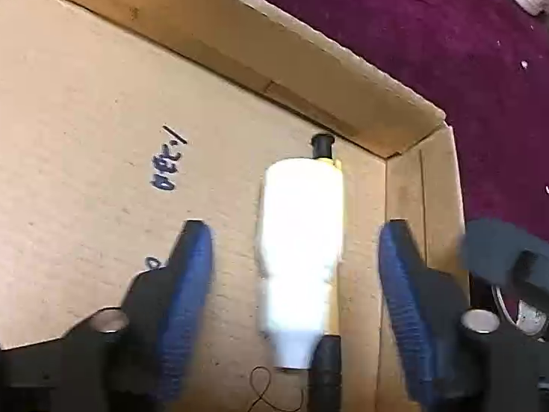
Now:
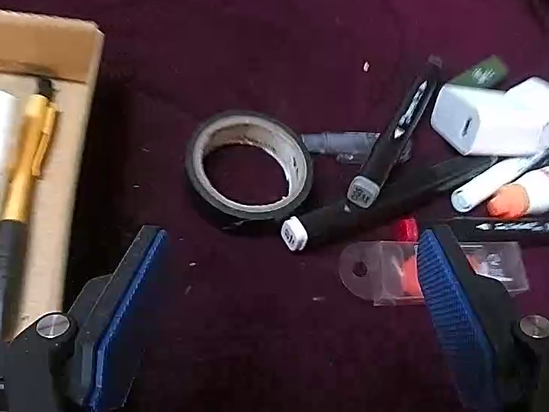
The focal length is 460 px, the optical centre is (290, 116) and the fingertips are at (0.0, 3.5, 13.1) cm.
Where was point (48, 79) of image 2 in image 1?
[335, 136]
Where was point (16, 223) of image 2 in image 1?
[335, 339]
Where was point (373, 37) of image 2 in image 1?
out of view
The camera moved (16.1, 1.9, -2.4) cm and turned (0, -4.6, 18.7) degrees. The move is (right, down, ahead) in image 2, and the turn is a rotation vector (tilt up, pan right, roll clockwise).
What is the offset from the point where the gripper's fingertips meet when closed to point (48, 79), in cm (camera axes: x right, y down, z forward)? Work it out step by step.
Match in image 1: (335, 136)
Lens distortion: too large to triangulate
Depth by eye ~ 20.2 cm
Right of the camera ~ -11.8 cm
Down from the camera ~ -1.8 cm
Offset = (right, down, depth) - fingertips = (-11.8, -1.8, 20.2) - (0.0, 3.5, 13.1) = (-11.8, -5.3, 7.1) cm
Between the fingers? no
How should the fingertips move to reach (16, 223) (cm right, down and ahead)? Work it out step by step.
Match in image 1: (335, 339)
Lens distortion: too large to triangulate
Depth by eye ~ 15.4 cm
Right of the camera ~ -10.8 cm
Down from the camera ~ 4.2 cm
Offset = (right, down, depth) - fingertips = (-10.8, 4.2, 15.4) - (0.0, 3.5, 13.1) = (-10.8, 0.7, 2.3) cm
Between the fingers? no
